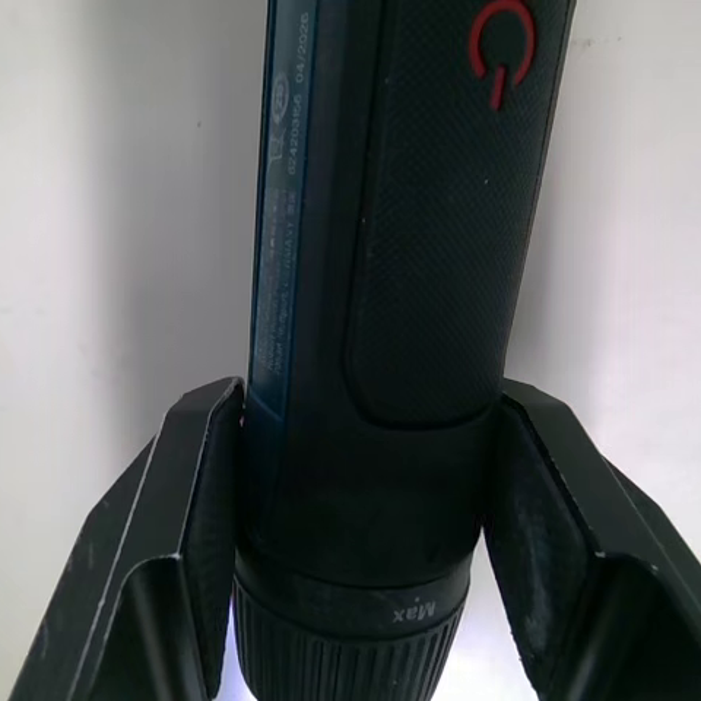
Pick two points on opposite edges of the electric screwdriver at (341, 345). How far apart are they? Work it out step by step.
Real span: about 3.4 cm
Edge pixels: (252, 340), (504, 356)
Span in pixels = sqrt((504 - 252)^2 + (356 - 340)^2) = 253 px
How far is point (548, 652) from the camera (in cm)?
6.6
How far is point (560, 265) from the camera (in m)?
0.101
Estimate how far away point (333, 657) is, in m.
0.081
